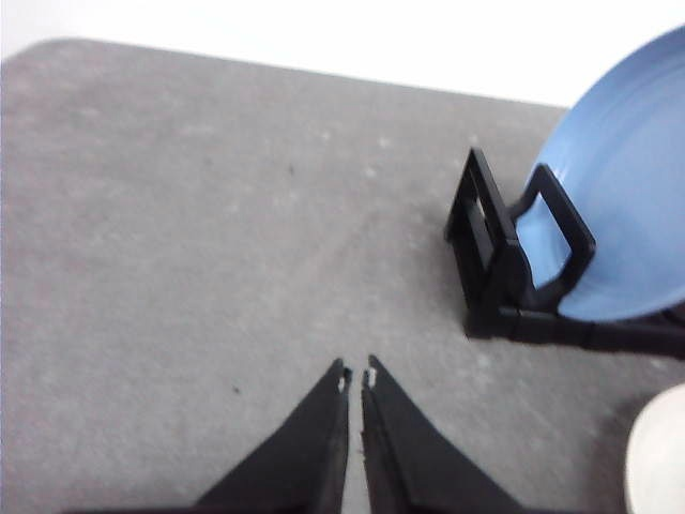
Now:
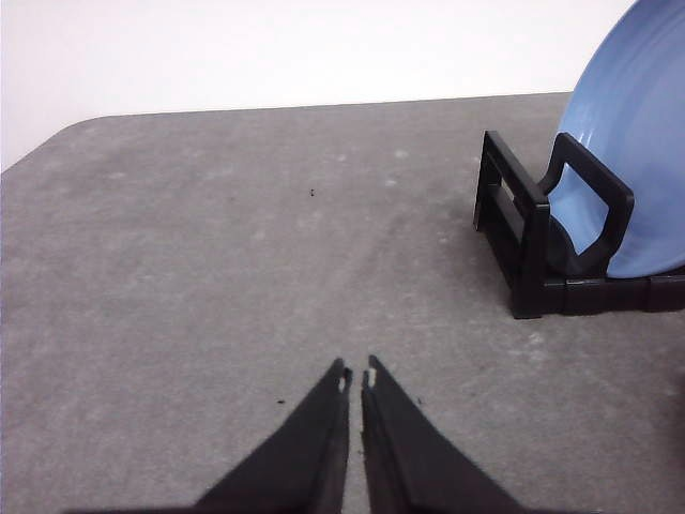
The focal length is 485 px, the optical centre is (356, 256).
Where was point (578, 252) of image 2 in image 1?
[535, 285]
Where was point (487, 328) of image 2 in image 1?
[441, 343]
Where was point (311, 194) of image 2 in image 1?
[291, 171]
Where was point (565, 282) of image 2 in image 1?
[519, 311]
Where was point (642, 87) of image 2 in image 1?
[625, 135]
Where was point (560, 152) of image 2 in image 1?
[536, 183]
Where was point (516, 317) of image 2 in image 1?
[468, 336]
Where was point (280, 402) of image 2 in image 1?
[236, 390]
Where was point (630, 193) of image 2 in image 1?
[593, 242]
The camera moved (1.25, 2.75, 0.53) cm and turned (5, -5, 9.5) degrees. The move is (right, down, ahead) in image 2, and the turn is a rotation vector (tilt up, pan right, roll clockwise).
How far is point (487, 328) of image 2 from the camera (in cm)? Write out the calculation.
Same point in image 1: (441, 343)
Lens distortion: small
With the camera's turn undone = (441, 343) rotated by (-5, 5, -9.5) degrees = (505, 370)
Parallax in y = 370 - 328 = 42 px
Pixels from centre = 370 - 256 = 114 px
Depth = (focal length * move down - pixels from centre * move ahead) / parallax = (485 * 2.75 - 114 * 0.53) / 42 = (1333.75 - 60.42) / 42 = 1273.33 / 42 = 30.3 cm
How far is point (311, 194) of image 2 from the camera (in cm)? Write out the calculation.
Same point in image 1: (291, 171)
Lens distortion: small
With the camera's turn undone = (291, 171) rotated by (-5, 5, -9.5) degrees = (325, 223)
Parallax in y = 223 - 194 = 29 px
Pixels from centre = 223 - 256 = -33 px
Depth = (focal length * move down - pixels from centre * move ahead) / parallax = (485 * 2.75 - (-33) * 0.53) / 29 = (1333.75 - (-17.49)) / 29 = 1351.24 / 29 = 46.6 cm
